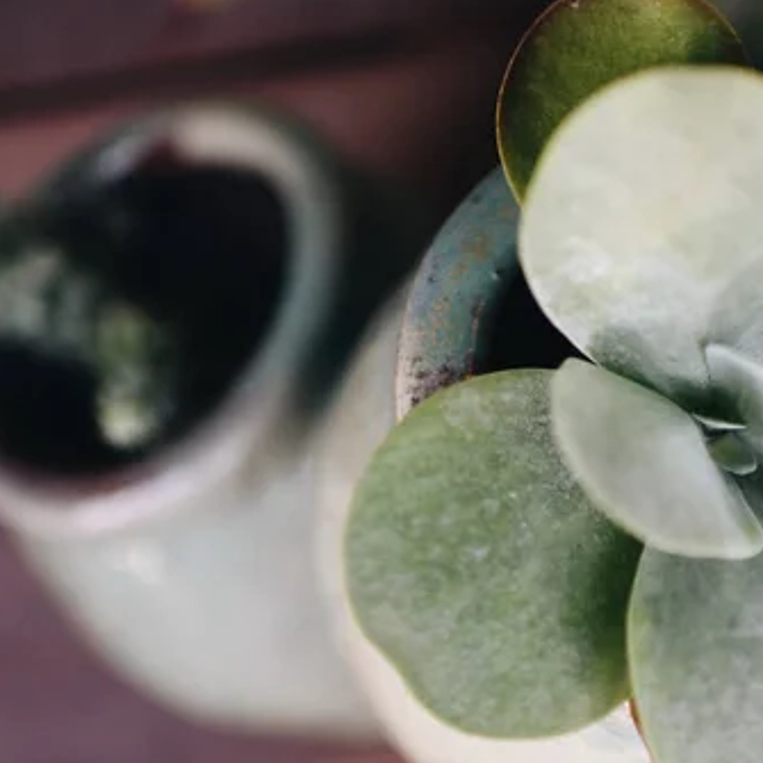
<question>distance camera the pot rim at (468, 324)
Tell me briefly.</question>
<answer>About 38.0cm from the camera.</answer>
<question>Report the depth value at the blurred pot at (233, 456). Tell me briefly.</question>
<answer>Estimated at 51.5cm.</answer>
<question>what depth is the white ceramic pot at (606, 755) at
Answer in a sentence.</question>
<answer>I'd say 38.3cm.</answer>
